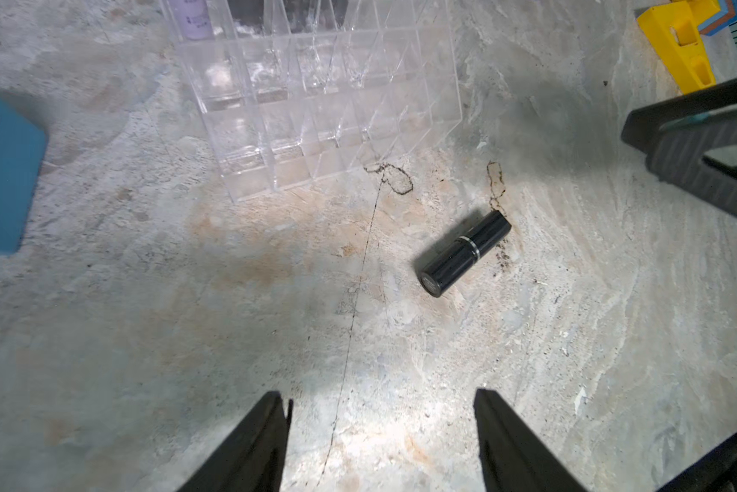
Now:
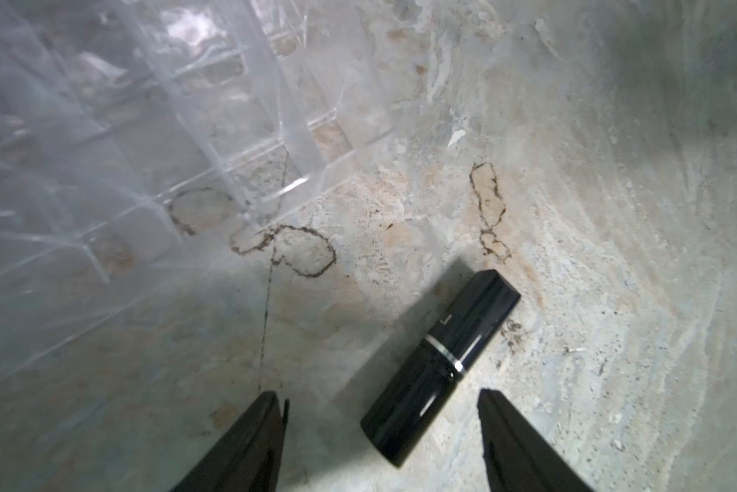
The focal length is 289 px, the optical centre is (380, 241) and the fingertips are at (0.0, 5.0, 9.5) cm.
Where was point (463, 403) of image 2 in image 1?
[472, 290]
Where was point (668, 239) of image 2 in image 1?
[603, 237]
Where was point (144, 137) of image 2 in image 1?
[332, 104]
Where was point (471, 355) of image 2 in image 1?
[484, 249]
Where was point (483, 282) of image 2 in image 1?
[493, 215]
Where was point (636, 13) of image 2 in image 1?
[589, 105]
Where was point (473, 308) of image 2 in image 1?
[486, 226]
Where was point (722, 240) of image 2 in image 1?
[639, 248]
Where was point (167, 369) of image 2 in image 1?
[326, 217]
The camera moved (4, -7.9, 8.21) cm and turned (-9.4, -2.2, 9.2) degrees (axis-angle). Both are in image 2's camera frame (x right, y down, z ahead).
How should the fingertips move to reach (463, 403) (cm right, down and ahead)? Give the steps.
In image 1: (472, 290)
Lens distortion: small
Corrected for the turn = (472, 290) rotated by (9.4, 2.2, -9.2) degrees = (486, 226)
Disparity in y = 226 - 403 = -177 px
Pixels from centre = 226 - 241 = -15 px
Depth = (focal length × move down - pixels from centre × move ahead) / disparity = (289 × (-7.9) - (-15) × 8.21) / (-177) = (-2283.1 - (-123.15)) / (-177) = -2159.95 / (-177) = 12.2 cm
Right of the camera ≈ 3.5 cm
Down from the camera ≈ 6.4 cm
From the fingertips = (right, down, depth) - fingertips = (3.5, 6.4, 12.2) - (0.0, 5.0, 9.5) = (3.5, 1.4, 2.7) cm
If I closed now, would that point be between the fingertips? no
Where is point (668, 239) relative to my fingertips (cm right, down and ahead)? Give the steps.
In image 1: (603, 237)
Lens distortion: small
Corrected for the turn = (603, 237) rotated by (9.4, 2.2, -9.2) degrees = (620, 149)
Disparity in y = 149 - 239 = -90 px
Pixels from centre = 149 - 241 = -92 px
Depth = (focal length × move down - pixels from centre × move ahead) / disparity = (289 × (-7.9) - (-92) × 8.21) / (-90) = (-2283.1 - (-755.32)) / (-90) = -1527.78 / (-90) = 17.0 cm
Right of the camera = (x - centre x) × depth / focal length = (668 - 380) × 17.0 / 289 = 16.9 cm
Down from the camera = (y - centre y) × depth / focal length = (239 - 241) × 17.0 / 289 = -0.1 cm
From the fingertips = (right, down, depth) - fingertips = (16.9, -0.1, 17.0) - (0.0, 5.0, 9.5) = (16.9, -5.1, 7.5) cm
If I closed now, would that point be between the fingertips? no
